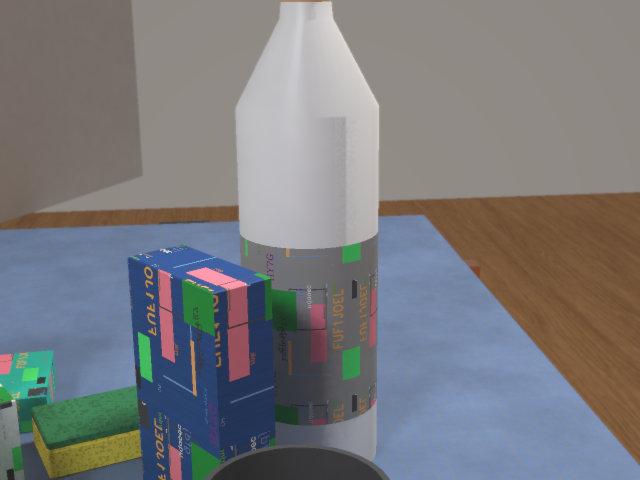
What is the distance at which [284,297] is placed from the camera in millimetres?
545

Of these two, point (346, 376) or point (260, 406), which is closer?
point (260, 406)

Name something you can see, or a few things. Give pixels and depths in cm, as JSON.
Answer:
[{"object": "sponge", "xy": [87, 432], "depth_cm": 58.6}]

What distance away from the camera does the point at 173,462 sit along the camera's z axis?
1.678ft

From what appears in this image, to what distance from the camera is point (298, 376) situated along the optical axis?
0.557 metres

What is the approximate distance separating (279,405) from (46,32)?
4.756m

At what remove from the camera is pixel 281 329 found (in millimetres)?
552

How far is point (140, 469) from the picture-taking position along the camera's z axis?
595mm

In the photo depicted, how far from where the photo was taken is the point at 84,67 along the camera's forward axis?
5.241m

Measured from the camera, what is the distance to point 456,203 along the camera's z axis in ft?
16.663

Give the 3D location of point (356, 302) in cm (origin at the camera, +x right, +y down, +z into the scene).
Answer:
(2.2, 3.8, 55.5)

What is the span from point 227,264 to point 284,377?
104 millimetres

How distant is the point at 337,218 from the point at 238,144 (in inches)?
3.00

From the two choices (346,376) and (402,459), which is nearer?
(346,376)

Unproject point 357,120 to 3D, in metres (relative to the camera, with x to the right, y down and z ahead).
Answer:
(0.022, -0.069, 0.525)

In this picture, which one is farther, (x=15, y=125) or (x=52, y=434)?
(x=15, y=125)

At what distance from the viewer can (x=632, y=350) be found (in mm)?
3058

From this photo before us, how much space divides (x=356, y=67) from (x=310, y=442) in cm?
23.3
